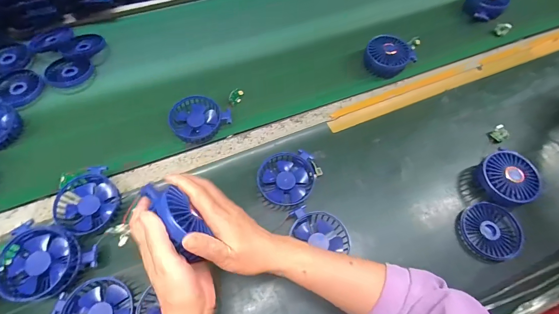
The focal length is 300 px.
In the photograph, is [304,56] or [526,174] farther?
[304,56]

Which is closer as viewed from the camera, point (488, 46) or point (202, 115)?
point (202, 115)

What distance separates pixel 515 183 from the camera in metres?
0.470

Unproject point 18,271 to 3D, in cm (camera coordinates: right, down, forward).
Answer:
(-34.5, 15.2, 39.8)

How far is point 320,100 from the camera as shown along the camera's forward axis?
65.3 cm

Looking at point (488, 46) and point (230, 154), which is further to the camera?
point (488, 46)

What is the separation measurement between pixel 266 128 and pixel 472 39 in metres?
0.538

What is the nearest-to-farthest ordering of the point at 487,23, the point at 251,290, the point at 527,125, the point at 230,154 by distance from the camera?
the point at 251,290
the point at 230,154
the point at 527,125
the point at 487,23

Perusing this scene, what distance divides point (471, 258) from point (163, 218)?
1.485ft

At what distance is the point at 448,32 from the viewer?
70.1cm

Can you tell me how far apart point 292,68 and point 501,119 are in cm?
47.4

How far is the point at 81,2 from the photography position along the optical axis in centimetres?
64.8

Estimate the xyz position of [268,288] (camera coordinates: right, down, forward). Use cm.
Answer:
(-1.6, 19.1, 43.8)

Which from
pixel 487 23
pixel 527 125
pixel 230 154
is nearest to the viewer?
pixel 230 154

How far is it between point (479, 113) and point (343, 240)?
356mm

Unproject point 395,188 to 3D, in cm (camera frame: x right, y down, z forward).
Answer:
(20.6, 5.5, 53.4)

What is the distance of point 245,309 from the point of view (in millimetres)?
424

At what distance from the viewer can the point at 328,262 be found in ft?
1.159

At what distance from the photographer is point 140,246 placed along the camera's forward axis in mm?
318

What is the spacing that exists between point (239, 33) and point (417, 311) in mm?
621

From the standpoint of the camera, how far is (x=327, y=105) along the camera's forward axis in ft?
1.907

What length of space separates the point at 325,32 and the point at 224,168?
0.364 metres

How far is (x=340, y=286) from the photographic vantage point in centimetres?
34.6
